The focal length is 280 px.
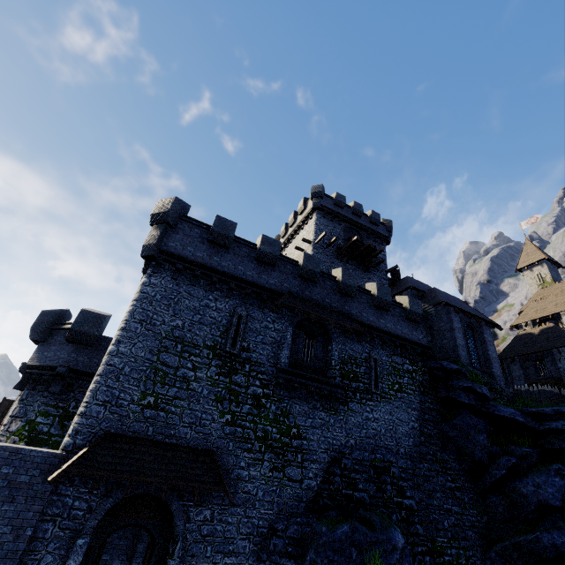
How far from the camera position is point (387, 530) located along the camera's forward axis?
11586 millimetres

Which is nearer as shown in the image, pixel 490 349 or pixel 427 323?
pixel 427 323

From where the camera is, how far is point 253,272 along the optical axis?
1683 cm

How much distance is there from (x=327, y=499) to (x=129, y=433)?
9.47 metres

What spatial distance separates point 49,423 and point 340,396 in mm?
14899

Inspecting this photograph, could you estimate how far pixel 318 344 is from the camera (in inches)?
690

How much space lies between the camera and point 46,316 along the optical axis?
1702cm

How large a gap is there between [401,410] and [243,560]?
37.3ft

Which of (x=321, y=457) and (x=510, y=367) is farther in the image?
(x=510, y=367)

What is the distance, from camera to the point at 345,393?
1639 cm

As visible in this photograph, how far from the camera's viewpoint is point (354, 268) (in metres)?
29.8

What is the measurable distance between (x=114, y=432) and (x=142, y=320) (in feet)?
15.4

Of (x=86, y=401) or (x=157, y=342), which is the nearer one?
(x=86, y=401)

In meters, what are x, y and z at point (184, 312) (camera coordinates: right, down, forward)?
(-4.98, 1.51, 14.43)

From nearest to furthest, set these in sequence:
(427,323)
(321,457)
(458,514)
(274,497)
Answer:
(274,497)
(321,457)
(458,514)
(427,323)

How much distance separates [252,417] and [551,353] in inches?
1136

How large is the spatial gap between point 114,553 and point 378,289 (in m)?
20.7

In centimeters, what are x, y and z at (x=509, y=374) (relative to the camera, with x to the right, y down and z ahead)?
(2283, 927, 2838)

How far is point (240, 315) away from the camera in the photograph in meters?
15.6

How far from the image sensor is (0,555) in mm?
8625

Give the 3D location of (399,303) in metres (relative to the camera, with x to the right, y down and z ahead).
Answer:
(8.82, 1.57, 21.31)

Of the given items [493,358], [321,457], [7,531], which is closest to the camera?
[7,531]

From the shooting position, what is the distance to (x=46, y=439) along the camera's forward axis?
13.8 meters
